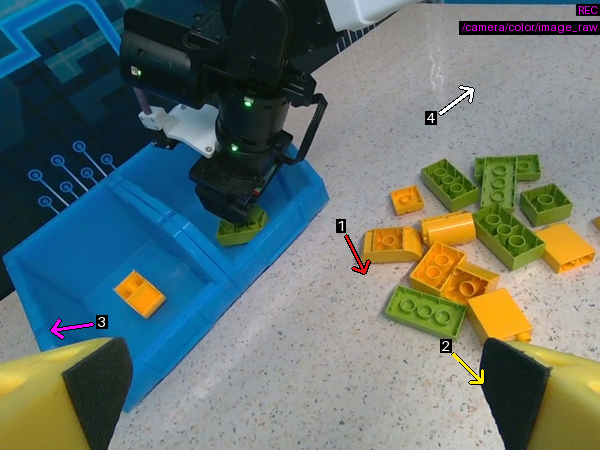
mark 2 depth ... 92 millimetres.
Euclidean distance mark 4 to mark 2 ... 544 millimetres.
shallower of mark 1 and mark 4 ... Mark 1.
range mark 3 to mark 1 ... 302 millimetres.
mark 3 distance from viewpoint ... 328 millimetres.
